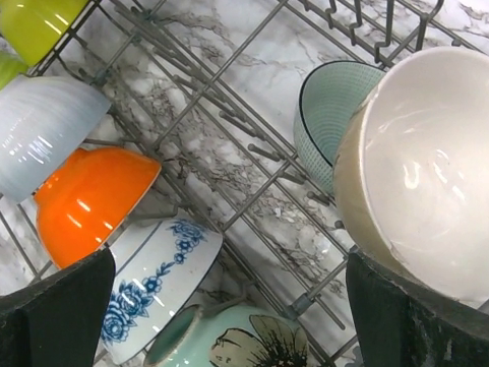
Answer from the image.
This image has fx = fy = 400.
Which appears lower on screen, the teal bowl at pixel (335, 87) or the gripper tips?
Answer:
The gripper tips
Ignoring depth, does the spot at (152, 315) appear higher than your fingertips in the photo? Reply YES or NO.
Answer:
NO
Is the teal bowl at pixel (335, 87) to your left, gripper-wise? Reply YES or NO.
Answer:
NO
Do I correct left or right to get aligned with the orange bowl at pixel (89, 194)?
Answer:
Left
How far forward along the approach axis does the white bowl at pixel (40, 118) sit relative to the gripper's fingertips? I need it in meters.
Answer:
0.163 m
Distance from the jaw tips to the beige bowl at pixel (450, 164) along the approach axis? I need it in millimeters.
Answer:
67 mm
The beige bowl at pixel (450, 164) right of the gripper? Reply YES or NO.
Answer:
YES
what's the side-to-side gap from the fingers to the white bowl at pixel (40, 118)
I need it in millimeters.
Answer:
Left by 145 mm
